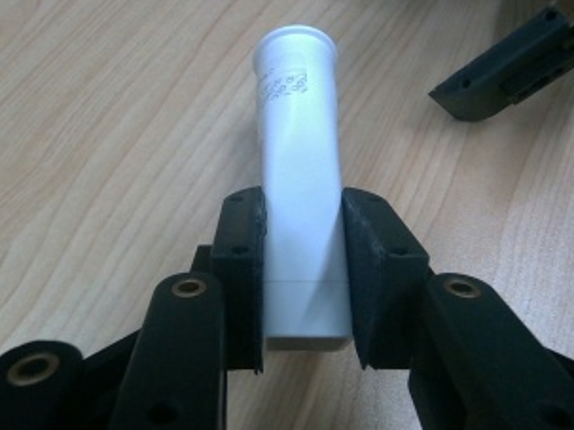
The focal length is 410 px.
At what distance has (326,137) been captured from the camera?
0.10 meters

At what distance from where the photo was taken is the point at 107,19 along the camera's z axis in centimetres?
18.5

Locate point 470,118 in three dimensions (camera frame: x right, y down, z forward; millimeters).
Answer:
(63, -33, 145)

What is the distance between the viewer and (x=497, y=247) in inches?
5.12

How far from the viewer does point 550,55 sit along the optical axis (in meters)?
0.12

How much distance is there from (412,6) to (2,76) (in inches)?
7.14

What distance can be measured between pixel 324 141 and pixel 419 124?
0.07 metres

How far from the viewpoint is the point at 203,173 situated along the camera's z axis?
0.476 feet

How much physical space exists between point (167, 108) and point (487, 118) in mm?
120

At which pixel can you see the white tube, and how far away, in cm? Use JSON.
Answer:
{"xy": [298, 163], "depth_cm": 9.3}

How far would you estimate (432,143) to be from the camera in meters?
0.15

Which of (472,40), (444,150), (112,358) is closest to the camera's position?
(112,358)

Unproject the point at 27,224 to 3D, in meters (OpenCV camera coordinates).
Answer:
(-0.090, 0.003, 0.137)

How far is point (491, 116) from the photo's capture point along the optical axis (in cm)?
15.3

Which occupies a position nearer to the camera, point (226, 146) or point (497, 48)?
point (497, 48)

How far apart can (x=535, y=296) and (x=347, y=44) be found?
0.383ft

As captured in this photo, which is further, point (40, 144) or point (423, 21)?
point (423, 21)

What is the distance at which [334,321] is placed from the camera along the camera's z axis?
84mm
